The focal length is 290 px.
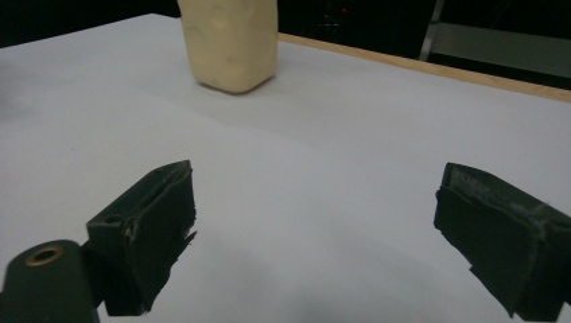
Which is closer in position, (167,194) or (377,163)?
(167,194)

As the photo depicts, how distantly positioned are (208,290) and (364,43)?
184.9cm

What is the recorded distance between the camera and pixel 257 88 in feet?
1.110

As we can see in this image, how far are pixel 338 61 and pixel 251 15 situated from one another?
0.166m

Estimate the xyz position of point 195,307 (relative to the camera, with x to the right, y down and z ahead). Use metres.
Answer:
(-0.045, 0.074, 0.146)

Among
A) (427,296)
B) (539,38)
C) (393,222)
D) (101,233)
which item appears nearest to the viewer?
(101,233)

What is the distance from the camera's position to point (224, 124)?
0.277 metres

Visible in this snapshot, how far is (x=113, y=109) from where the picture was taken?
29.8 cm

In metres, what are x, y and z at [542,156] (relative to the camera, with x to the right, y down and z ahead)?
(0.211, -0.004, 0.239)

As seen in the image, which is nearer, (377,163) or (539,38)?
(377,163)

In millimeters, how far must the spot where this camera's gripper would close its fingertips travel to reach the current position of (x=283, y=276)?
74

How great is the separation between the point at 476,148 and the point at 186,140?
249 mm

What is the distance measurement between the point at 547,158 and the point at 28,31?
52.39 inches

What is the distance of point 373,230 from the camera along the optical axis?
0.182m

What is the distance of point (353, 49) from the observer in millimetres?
502

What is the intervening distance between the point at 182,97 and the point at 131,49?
200 millimetres

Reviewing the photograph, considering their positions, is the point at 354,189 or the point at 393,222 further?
the point at 354,189

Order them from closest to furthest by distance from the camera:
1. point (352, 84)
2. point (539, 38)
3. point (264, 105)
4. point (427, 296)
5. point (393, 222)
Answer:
point (427, 296) → point (393, 222) → point (264, 105) → point (352, 84) → point (539, 38)

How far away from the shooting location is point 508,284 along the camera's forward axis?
6.8cm

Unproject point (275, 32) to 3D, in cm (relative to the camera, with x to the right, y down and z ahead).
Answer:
(-1.0, -14.1, 32.1)

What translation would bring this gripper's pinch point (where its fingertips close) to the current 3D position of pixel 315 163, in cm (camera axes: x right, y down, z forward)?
(1.6, -0.5, 12.1)

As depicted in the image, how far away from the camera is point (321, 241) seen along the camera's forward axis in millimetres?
177

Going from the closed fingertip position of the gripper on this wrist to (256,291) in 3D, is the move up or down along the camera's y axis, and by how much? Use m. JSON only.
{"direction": "down", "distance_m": 0.062}

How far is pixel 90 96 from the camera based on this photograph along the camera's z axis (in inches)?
12.62

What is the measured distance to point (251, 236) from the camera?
17.9 cm

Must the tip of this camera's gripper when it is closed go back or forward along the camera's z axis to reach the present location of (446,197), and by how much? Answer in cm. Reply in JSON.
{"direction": "back", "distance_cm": 2.4}

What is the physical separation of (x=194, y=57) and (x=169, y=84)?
0.054 meters
